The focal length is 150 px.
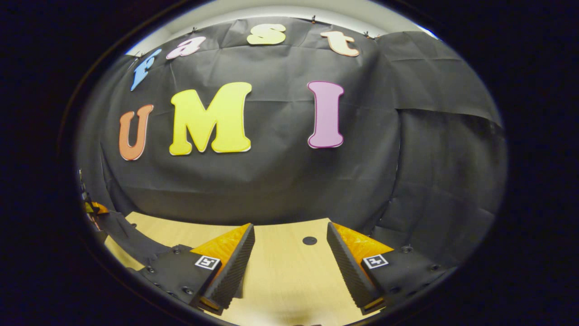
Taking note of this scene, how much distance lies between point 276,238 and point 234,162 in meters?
0.39

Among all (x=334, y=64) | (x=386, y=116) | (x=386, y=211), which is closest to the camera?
(x=334, y=64)

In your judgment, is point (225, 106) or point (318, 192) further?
point (318, 192)

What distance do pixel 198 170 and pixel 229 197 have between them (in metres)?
0.18

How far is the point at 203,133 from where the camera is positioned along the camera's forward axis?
1.601ft

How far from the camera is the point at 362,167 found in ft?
2.17

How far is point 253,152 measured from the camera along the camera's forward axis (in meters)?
0.54

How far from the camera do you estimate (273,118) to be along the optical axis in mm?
533

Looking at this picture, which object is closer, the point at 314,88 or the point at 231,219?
the point at 314,88

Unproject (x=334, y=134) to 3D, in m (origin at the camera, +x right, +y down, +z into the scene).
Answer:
(0.185, -0.153, 0.574)

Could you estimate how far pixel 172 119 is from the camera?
44.1 centimetres

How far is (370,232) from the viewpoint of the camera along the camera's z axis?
2.639 feet

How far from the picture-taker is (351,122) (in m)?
0.59

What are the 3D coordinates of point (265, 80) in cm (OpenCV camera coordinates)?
(-10.1, -40.9, 50.3)

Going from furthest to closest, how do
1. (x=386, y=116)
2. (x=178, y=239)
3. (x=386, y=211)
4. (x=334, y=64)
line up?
(x=386, y=211)
(x=386, y=116)
(x=334, y=64)
(x=178, y=239)

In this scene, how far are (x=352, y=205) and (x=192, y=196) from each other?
0.79 m

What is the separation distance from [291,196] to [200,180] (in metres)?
0.40

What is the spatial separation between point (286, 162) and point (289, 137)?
0.11 m

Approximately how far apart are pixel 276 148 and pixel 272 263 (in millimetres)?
481

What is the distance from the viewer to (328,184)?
649 millimetres

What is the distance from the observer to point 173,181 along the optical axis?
18.93 inches

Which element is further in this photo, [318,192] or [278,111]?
[318,192]

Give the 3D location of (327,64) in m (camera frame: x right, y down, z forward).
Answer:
(0.180, -0.557, 0.519)
